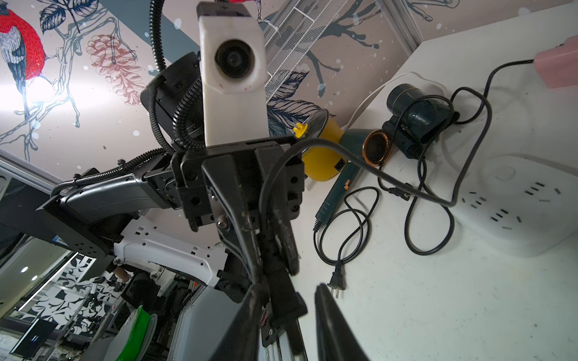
Does `assert z(the plug near (336, 283)) <= z(the white power strip near (518, 197))` pass, with z the distance along the camera's optical axis?
Answer: No.
If a line-scan sensor read this frame column by column starting from the right edge, which would it capture first, the white power strip near (518, 197) or the plug near (336, 283)?
Answer: The white power strip.
Poking the white power strip near (518, 197) so it drifts toward the plug near (336, 283): right or left side, as the camera sees it?
Answer: Right.
